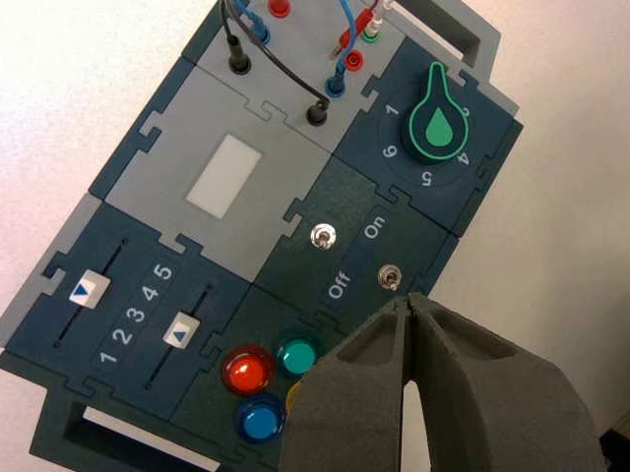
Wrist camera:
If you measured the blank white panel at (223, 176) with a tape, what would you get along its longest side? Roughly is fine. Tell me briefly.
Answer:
48 mm.
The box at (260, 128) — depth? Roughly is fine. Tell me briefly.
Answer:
Roughly 270 mm from the viewpoint.
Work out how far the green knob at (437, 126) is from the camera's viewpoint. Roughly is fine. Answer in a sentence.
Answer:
It's 277 mm away.
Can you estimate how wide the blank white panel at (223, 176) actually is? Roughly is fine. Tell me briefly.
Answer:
Approximately 25 mm.
